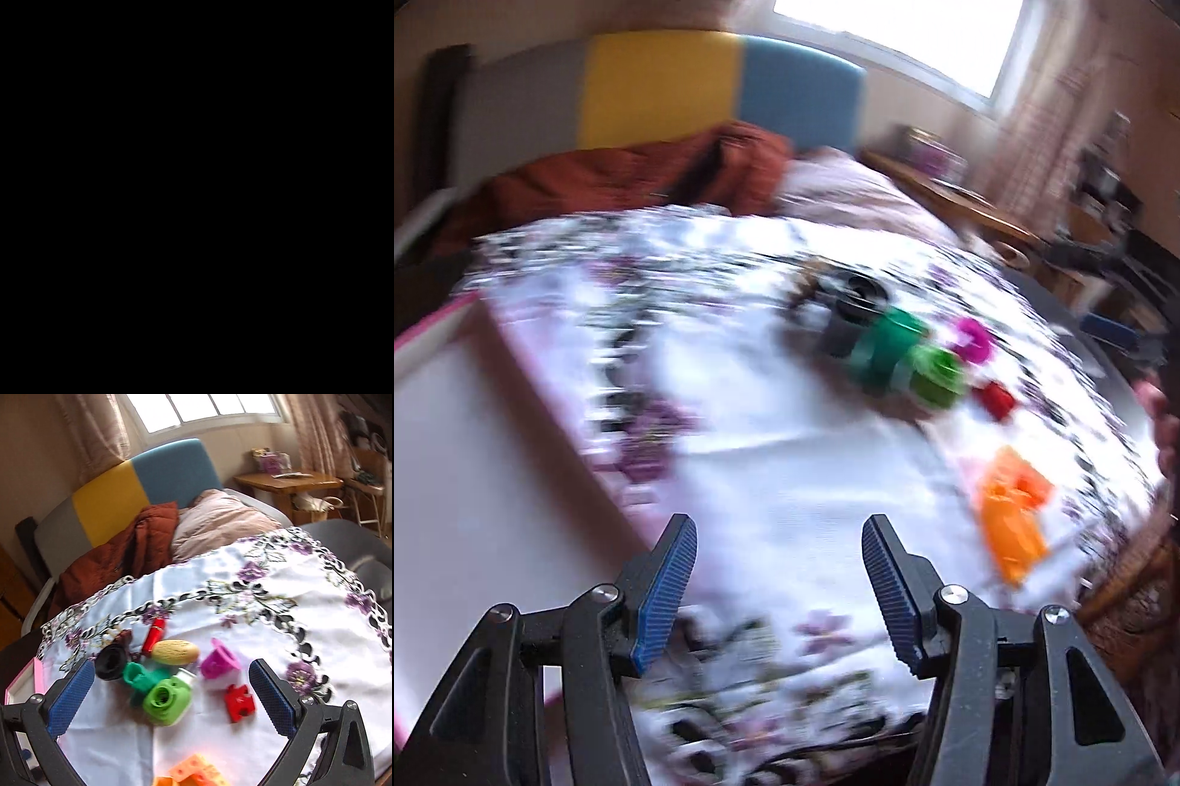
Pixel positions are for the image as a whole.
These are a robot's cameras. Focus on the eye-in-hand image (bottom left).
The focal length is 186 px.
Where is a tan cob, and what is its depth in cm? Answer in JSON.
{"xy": [175, 652], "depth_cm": 25.8}
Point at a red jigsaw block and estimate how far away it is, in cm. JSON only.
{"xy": [239, 704], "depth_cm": 18.2}
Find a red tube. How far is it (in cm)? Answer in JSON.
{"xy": [154, 634], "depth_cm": 30.3}
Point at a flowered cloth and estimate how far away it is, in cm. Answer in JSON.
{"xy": [277, 634], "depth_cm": 23.6}
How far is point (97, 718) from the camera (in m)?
0.240
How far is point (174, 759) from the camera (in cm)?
16.7
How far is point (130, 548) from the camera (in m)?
0.679
